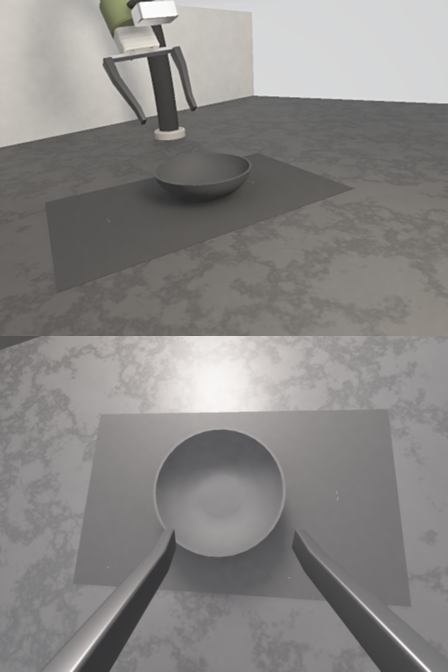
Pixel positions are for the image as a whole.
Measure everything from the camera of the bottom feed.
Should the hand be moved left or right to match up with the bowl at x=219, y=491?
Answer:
My answer: left.
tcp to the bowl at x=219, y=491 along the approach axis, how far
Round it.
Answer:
The bowl at x=219, y=491 is 14 cm ahead.
